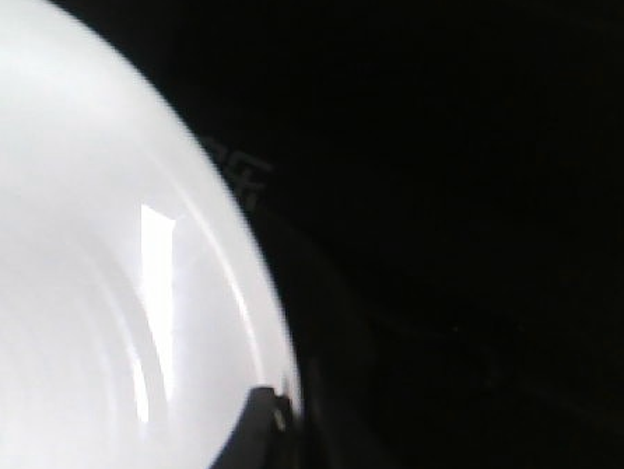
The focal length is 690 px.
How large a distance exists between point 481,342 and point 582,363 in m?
0.03

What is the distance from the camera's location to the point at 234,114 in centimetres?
20.5

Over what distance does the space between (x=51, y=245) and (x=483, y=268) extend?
0.11 m

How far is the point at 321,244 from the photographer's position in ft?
0.63

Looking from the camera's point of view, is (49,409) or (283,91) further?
(283,91)

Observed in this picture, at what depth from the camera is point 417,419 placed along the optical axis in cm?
18.2

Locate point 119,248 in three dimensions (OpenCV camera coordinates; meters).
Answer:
(-0.038, 0.003, 0.136)

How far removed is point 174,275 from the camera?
13.2 cm

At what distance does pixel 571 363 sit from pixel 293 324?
0.238ft

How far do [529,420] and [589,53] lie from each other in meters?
0.10

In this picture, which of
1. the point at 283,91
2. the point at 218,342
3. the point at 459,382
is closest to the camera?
the point at 218,342

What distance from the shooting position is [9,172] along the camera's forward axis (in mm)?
141

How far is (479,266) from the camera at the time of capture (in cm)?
18.7

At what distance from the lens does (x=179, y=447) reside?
130 millimetres

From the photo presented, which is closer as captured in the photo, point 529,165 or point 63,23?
point 63,23

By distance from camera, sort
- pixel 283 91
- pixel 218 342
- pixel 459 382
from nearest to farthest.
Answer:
pixel 218 342 → pixel 459 382 → pixel 283 91

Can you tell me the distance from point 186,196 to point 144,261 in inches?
0.61

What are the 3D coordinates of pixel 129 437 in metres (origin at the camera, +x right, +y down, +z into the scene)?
(-0.036, 0.040, 0.134)

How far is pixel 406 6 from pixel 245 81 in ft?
0.17

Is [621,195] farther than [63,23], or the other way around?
[621,195]

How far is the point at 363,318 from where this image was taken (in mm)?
188

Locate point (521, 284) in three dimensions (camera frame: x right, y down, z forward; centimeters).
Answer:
(5.5, 1.3, 18.5)

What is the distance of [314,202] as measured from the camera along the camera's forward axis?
7.70 inches
